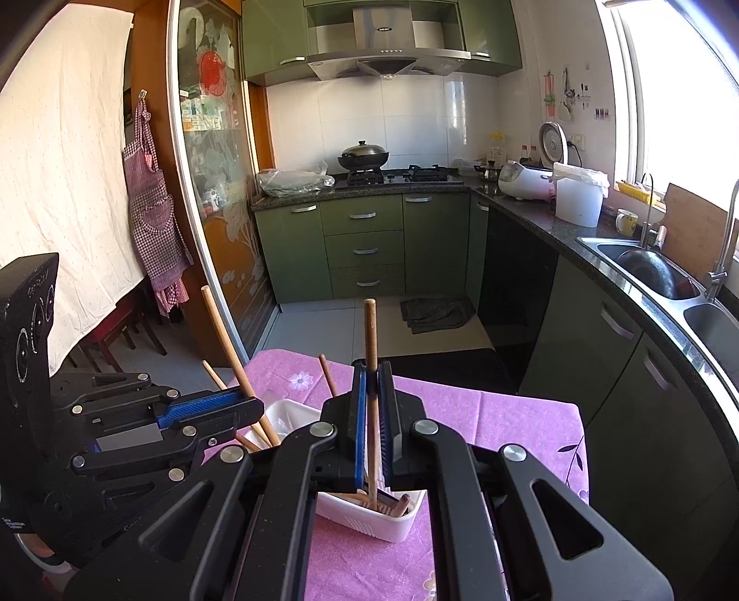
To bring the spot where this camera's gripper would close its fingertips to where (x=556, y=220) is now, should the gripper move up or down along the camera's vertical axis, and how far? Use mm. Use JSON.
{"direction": "up", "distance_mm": 352}

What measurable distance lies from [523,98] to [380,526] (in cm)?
211.5

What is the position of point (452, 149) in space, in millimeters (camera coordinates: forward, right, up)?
(1796, 629, 1137)

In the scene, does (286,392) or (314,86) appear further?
(314,86)

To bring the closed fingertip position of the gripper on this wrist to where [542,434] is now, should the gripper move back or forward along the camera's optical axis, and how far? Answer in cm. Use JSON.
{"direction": "forward", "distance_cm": 18.5}

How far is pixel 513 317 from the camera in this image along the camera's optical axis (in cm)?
111.3

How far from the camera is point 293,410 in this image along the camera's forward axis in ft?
0.749

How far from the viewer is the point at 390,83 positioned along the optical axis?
1.548 metres

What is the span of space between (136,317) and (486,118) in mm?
2857

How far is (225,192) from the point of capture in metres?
1.249

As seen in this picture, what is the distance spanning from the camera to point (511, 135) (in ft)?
5.016

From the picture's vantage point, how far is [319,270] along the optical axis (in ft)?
5.733

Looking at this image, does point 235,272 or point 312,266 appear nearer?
point 235,272

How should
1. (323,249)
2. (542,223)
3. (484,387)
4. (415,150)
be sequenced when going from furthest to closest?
(415,150), (323,249), (484,387), (542,223)

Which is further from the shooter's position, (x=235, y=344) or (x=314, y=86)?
(x=314, y=86)

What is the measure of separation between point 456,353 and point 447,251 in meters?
0.625

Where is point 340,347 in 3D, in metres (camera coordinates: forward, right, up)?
(1.597, -0.148, -0.241)

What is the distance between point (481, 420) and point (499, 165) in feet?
6.030

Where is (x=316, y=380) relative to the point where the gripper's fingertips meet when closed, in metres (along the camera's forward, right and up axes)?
(0.326, -0.084, -0.088)

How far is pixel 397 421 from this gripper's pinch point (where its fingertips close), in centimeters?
4.5

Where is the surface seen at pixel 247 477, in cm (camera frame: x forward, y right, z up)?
(6.4, -3.3, -4.8)

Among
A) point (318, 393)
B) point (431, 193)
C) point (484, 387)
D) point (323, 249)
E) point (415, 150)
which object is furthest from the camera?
point (415, 150)

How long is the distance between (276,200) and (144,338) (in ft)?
5.197

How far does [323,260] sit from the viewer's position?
171.0 cm

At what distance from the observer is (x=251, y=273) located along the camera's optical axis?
1.553 m

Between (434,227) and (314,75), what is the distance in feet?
4.448

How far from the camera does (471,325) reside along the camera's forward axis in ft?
5.424
